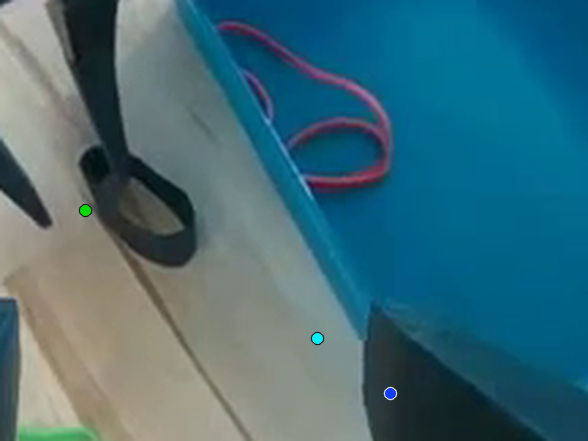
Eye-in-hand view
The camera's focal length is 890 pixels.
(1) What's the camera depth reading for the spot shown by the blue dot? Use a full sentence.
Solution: The distance from the camera to the spot shown by the blue dot is 104 millimeters.
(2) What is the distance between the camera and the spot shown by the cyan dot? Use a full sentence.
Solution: The distance from the camera to the spot shown by the cyan dot comes out to 311 millimeters.
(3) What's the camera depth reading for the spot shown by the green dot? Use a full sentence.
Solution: The photo places the spot shown by the green dot at a depth of 342 millimeters.
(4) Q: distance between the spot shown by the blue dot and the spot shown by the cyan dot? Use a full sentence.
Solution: A string stretched from the spot shown by the blue dot to the spot shown by the cyan dot would measure 208 millimeters.
